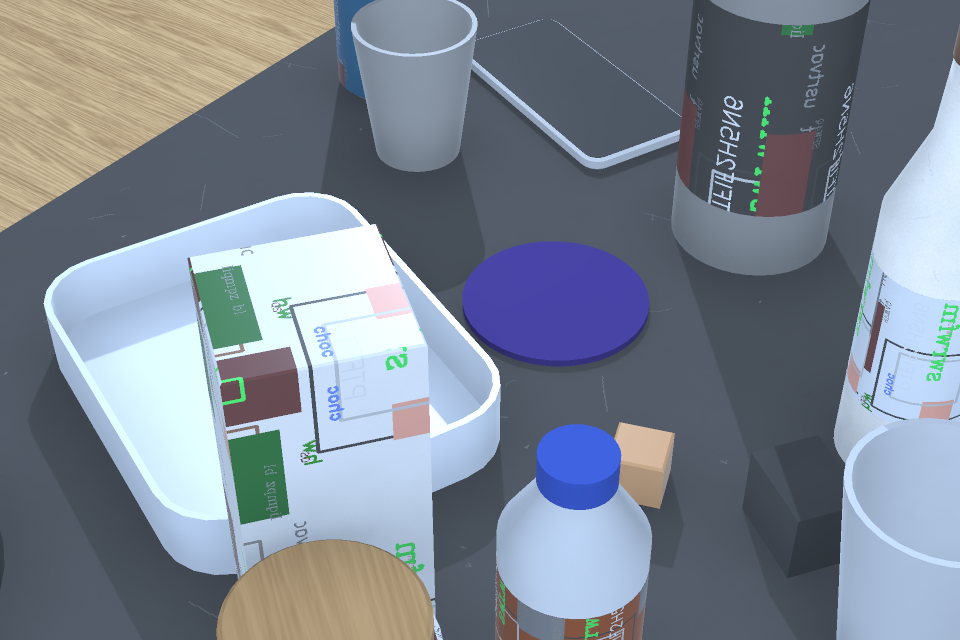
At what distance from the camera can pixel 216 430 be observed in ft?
1.941

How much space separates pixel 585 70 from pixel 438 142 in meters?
0.138

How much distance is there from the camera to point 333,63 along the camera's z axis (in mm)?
1013

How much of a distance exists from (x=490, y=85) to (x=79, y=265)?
1.034 ft

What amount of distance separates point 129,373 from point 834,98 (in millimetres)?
384

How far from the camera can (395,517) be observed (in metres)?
0.566

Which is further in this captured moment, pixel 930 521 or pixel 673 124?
pixel 673 124

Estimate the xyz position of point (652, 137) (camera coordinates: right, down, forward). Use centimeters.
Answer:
(10.5, -11.1, 93.1)

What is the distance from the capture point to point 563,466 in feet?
1.771

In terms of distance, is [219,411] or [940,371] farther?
[940,371]

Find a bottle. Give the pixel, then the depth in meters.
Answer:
[573,546], 0.547 meters

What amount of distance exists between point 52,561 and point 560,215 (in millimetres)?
352

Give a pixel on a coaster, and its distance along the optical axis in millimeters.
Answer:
[555, 303], 818 millimeters

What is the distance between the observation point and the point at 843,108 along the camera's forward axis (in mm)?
792

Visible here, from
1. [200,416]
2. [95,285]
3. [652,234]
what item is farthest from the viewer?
[652,234]

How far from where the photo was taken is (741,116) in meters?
0.782

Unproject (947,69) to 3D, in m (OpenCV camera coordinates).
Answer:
(0.306, -0.164, 1.007)

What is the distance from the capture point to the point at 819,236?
84.5cm

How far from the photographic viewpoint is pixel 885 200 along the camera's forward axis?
657mm
